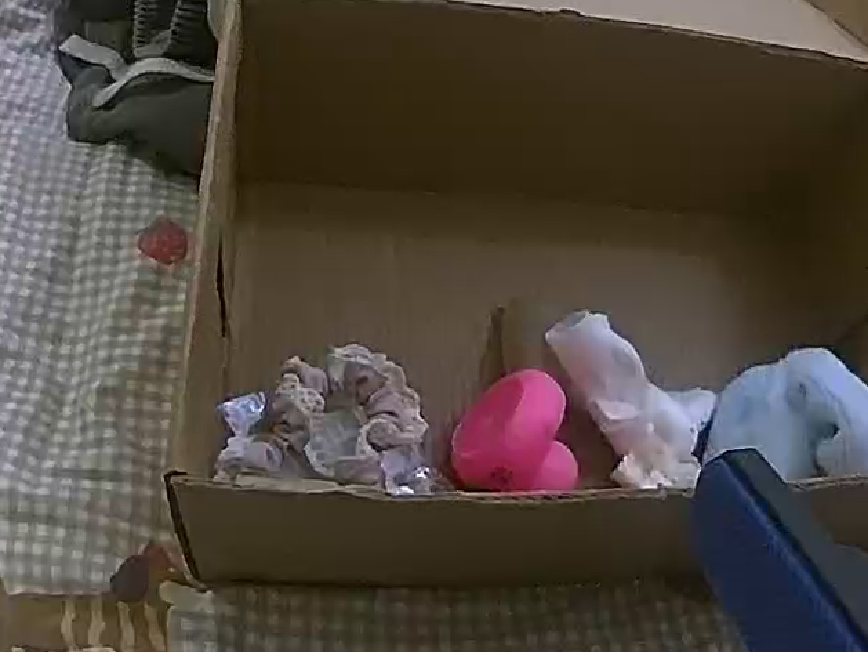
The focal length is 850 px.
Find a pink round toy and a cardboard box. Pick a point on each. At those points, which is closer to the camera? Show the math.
Pink round toy: at (504, 444), depth ≈ 27.1 cm
Cardboard box: at (512, 64), depth ≈ 32.2 cm
Compare the depths: 27.1 < 32.2
Closer: pink round toy
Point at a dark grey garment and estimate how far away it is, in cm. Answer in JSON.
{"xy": [122, 89], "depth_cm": 41.7}
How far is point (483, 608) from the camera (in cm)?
25.7
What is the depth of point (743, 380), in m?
0.305
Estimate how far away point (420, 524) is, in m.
0.206
